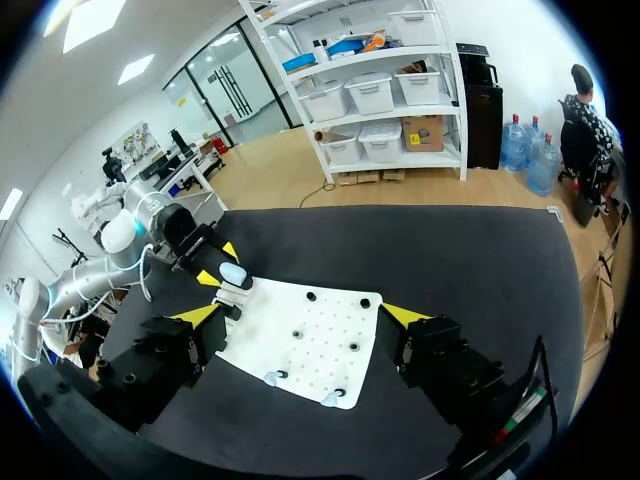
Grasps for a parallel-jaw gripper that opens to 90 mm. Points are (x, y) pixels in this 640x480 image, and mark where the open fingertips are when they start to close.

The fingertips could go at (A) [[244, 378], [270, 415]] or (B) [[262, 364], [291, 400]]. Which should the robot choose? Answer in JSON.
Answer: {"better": "B", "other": "misses"}

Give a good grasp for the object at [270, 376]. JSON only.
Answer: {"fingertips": [[273, 368], [284, 390]]}

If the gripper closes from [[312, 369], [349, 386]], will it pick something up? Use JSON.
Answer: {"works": false, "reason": "slips"}

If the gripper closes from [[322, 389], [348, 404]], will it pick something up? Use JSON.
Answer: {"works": true}

